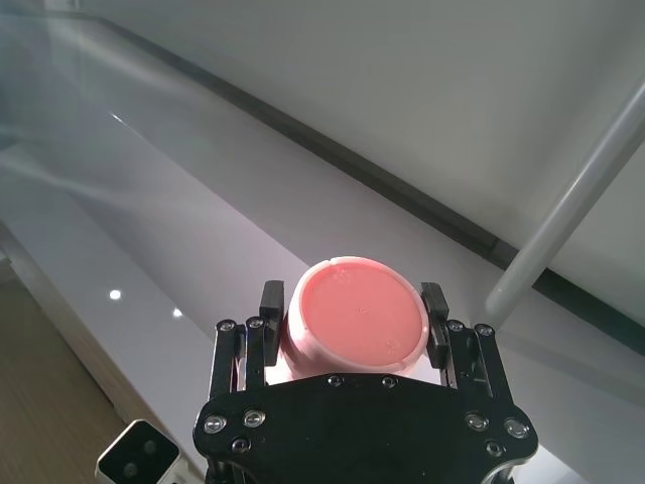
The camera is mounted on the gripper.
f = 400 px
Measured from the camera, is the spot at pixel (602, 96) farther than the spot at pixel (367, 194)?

nope

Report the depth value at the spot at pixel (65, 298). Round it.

125 centimetres

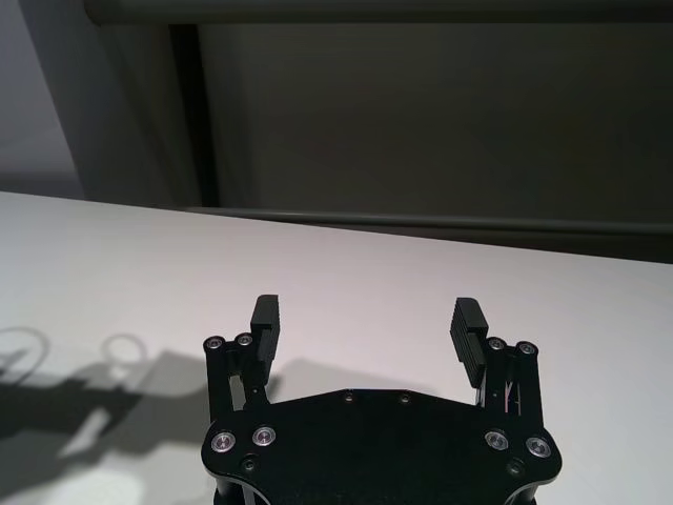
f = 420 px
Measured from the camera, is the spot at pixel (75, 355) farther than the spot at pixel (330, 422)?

yep

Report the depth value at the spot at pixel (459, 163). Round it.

90 centimetres

